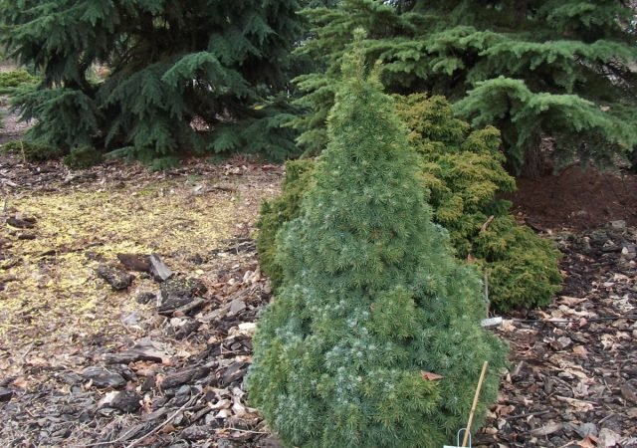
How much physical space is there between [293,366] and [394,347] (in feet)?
1.17

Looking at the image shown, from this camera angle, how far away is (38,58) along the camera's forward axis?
280 inches

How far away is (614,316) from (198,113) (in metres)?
5.72

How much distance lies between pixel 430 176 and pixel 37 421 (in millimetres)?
2390

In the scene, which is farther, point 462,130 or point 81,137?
point 81,137

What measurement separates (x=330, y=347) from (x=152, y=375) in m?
1.43

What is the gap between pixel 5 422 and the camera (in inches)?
107

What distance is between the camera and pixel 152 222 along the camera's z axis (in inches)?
200

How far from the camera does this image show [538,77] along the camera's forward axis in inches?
162

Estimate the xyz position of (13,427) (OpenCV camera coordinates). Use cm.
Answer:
(-143, 95, 268)

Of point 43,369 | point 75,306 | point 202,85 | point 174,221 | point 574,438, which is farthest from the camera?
point 202,85

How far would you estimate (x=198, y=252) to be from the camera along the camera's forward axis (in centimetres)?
448

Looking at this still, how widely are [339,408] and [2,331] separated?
100 inches

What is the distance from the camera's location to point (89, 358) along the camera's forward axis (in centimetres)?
321

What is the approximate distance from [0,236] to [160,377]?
256 centimetres

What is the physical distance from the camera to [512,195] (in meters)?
4.77

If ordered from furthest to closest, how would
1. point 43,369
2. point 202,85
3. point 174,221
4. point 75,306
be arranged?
point 202,85 > point 174,221 > point 75,306 > point 43,369

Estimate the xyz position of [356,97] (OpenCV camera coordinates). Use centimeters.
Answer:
(13, -44, 199)

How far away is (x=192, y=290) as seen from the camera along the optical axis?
389cm

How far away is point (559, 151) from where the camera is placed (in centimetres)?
413

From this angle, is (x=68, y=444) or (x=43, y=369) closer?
(x=68, y=444)

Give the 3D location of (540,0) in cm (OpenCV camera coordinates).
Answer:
(177, -178, 455)

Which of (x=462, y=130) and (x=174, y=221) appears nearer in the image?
(x=462, y=130)
